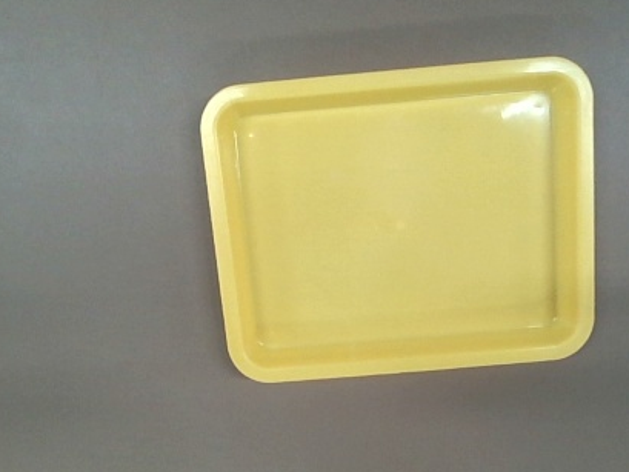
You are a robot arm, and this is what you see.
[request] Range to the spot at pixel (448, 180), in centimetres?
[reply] roughly 53.9 centimetres
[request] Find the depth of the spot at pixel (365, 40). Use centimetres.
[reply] roughly 53.1 centimetres
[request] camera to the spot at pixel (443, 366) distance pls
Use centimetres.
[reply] roughly 53.6 centimetres
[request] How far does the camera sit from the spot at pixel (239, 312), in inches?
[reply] roughly 21.2 inches
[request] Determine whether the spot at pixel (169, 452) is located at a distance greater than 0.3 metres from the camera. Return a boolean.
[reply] true
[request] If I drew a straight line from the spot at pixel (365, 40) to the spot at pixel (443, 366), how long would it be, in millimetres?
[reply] roughly 298 millimetres
